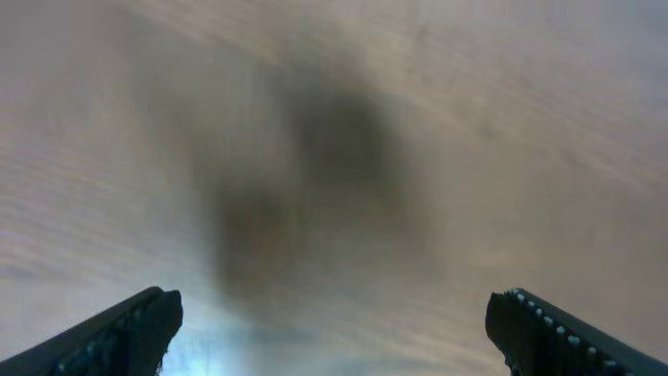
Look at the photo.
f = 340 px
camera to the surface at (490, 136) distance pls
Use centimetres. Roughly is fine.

I'd estimate 28cm.

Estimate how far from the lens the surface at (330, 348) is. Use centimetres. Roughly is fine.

22cm from the camera.

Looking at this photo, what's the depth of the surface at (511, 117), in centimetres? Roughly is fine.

29cm.

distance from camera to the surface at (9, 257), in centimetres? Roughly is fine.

Looks like 19cm.

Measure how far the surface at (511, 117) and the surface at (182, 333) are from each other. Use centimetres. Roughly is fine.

Best guess: 30cm.

